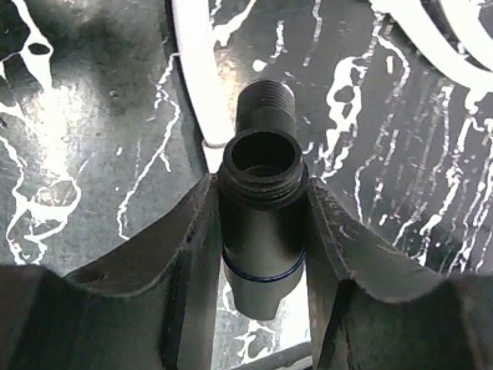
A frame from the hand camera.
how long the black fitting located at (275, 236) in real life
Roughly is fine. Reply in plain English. It's 0.08 m long.
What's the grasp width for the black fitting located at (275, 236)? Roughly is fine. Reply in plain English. roughly 0.02 m
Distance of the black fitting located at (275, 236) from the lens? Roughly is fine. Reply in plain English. It's 0.13 m away.
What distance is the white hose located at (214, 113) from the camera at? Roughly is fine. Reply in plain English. It's about 0.23 m away.
